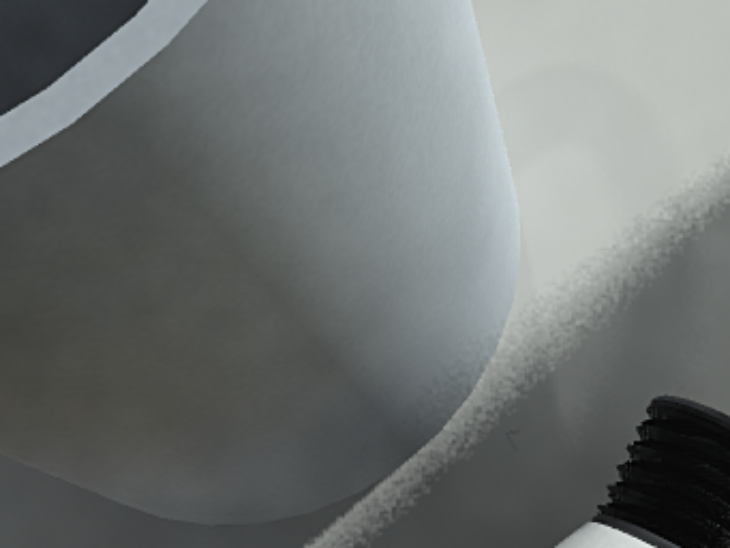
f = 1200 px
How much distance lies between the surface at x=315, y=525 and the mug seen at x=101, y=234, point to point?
0.090 meters
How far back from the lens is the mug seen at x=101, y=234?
0.081 meters
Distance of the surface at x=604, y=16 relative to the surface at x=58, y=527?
0.109 meters
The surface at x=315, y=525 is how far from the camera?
0.162 meters
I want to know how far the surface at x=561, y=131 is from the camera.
0.175 meters
